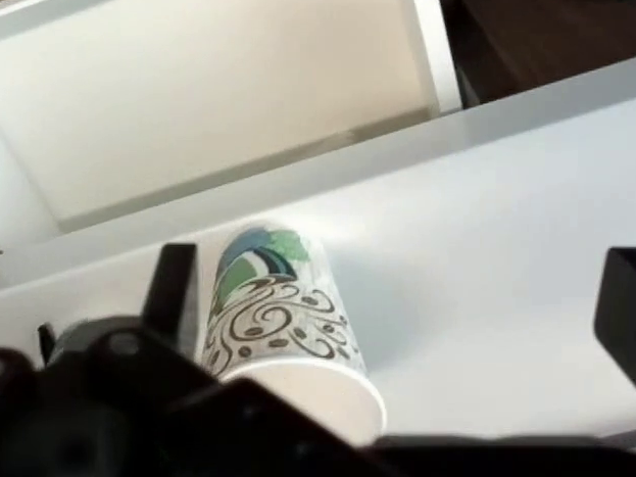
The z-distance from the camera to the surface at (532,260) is 17.5 in.
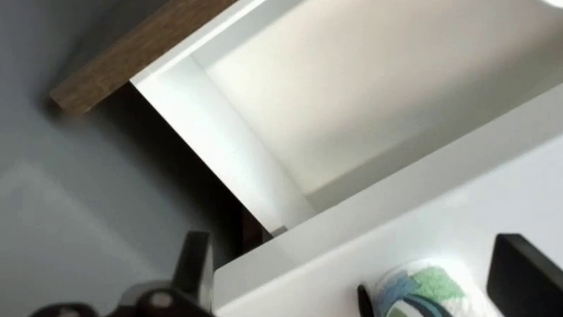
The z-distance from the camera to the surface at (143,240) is 12.5 in.
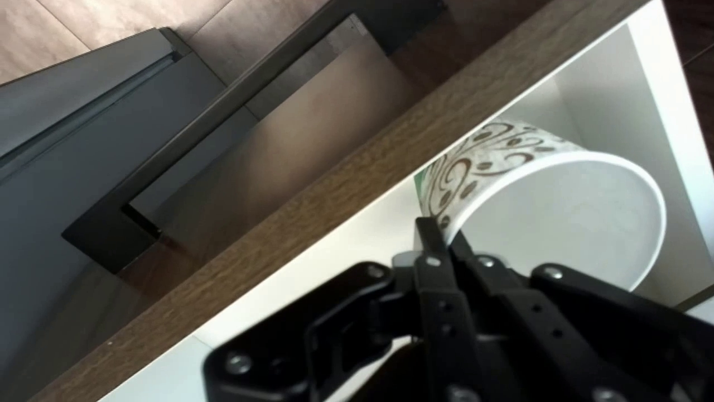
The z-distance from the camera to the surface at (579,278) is 4.6 in.
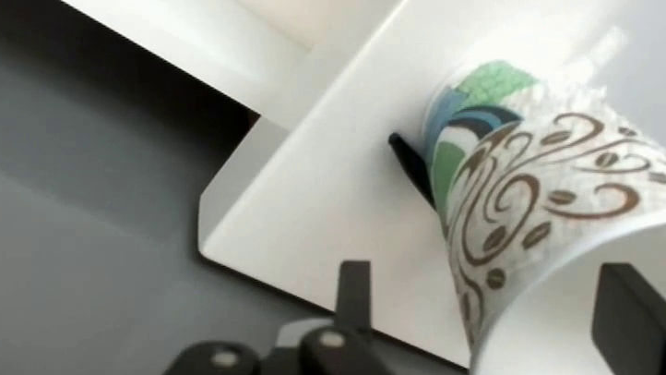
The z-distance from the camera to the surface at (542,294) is 6.4 in.
